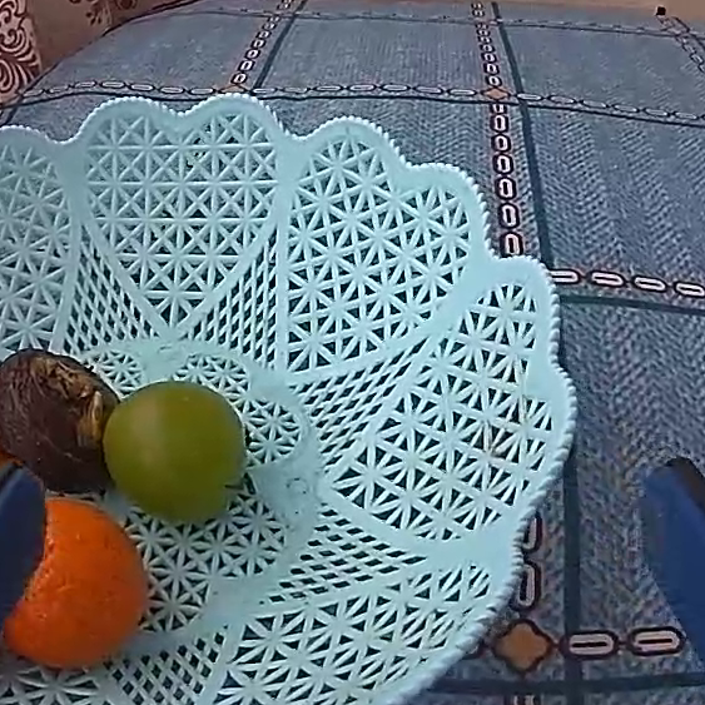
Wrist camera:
To reach the dark brown fruit @ <49, 406>, the green tomato @ <174, 451> would have to move horizontally in the image, toward the left.
The vertical direction in the picture that takes the dark brown fruit @ <49, 406> to the orange fruit @ <84, 604> is down.
In this shot, the vertical image direction of the orange fruit @ <84, 604> with respect to the green tomato @ <174, 451> is down.
